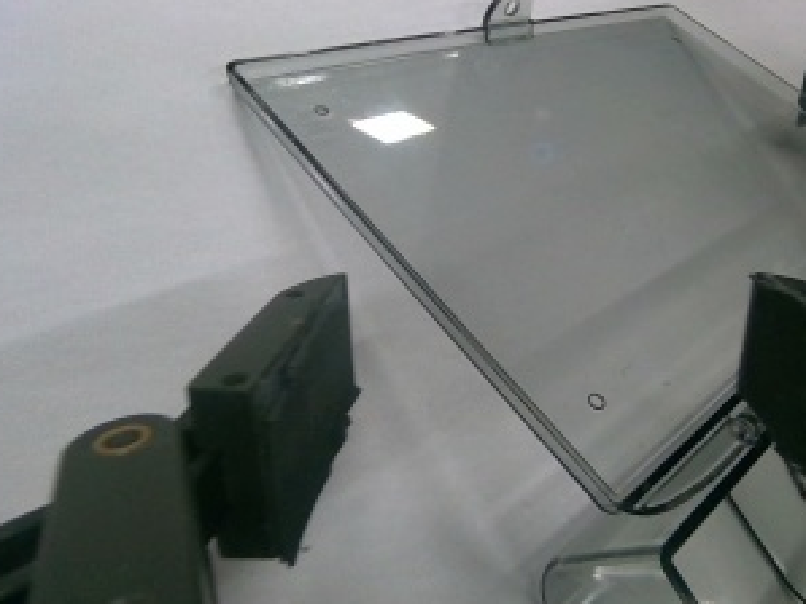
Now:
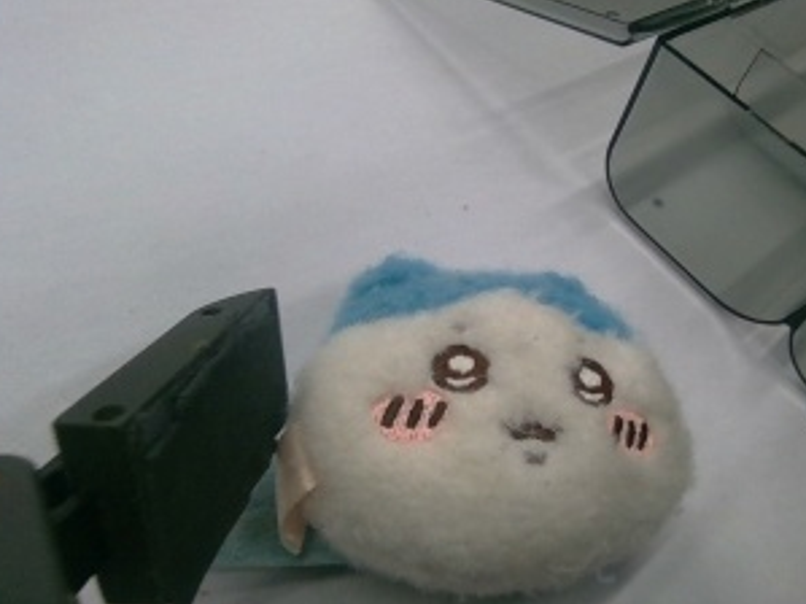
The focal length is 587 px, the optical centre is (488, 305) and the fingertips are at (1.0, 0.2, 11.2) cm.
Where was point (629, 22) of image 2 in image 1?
[623, 498]
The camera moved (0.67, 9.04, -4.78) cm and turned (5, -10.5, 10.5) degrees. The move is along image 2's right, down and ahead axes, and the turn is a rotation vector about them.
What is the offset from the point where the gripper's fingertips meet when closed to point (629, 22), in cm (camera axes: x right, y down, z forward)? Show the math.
In image 1: (623, 498)
Lens distortion: small
Without the rotation = (623, 498) rotated by (-5, 10.5, -10.5) degrees = (791, 531)
Disparity in y = 531 - 22 = 509 px
Pixels from centre = 531 - 305 = 226 px
Depth = (focal length * move down - pixels from centre * move ahead) / disparity = (587 * 9.04 - 226 * (-4.78)) / 509 = (5306.48 - (-1080.28)) / 509 = 6386.76 / 509 = 12.5 cm
Right of the camera = (x - centre x) * depth / focal length = (629 - 488) * 12.5 / 587 = 3.0 cm
Down from the camera = (y - centre y) * depth / focal length = (22 - 305) * 12.5 / 587 = -6.0 cm
Offset = (right, down, depth) - fingertips = (3.0, -6.0, 12.5) - (1.0, 0.2, 11.2) = (2.0, -6.2, 1.3) cm
Between the fingers? no
